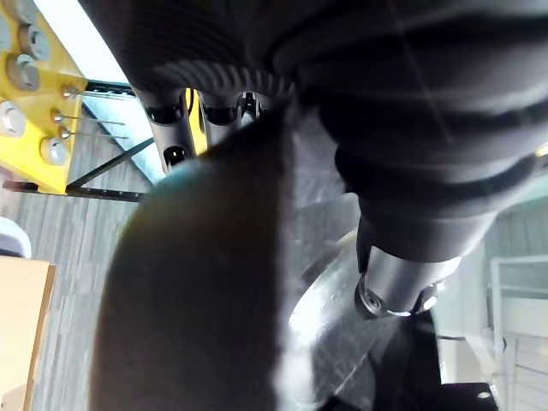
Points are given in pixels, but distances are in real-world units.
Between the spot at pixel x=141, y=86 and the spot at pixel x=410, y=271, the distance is 12.2 cm.
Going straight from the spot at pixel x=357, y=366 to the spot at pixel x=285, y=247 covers 11.3 cm.
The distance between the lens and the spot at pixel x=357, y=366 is 15.0 cm.
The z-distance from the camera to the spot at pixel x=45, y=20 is 72.1 cm.
